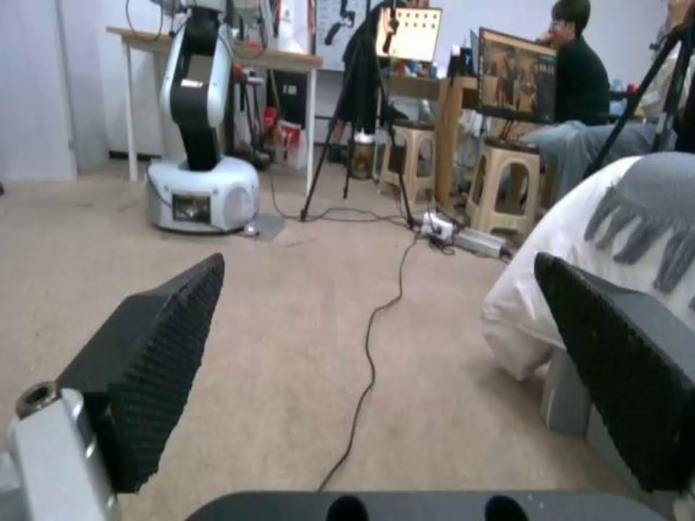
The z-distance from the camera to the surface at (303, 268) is 152 centimetres.
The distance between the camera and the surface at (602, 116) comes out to 216 centimetres.
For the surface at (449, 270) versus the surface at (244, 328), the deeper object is the surface at (449, 270).
